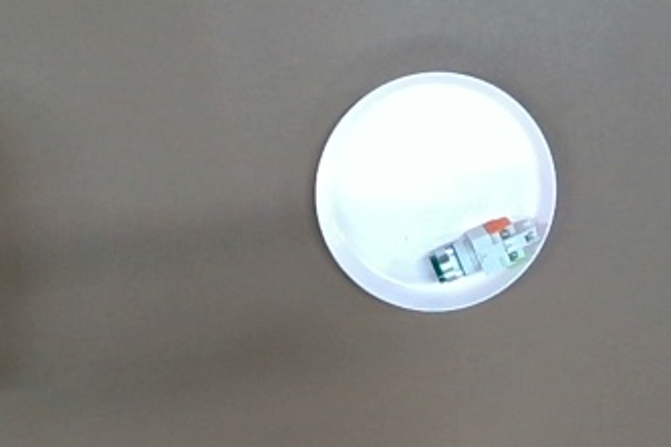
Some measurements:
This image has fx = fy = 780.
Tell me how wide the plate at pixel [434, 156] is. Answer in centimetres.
Approximately 18.4 cm.
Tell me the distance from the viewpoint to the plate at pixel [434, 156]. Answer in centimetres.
Approximately 60.7 cm.
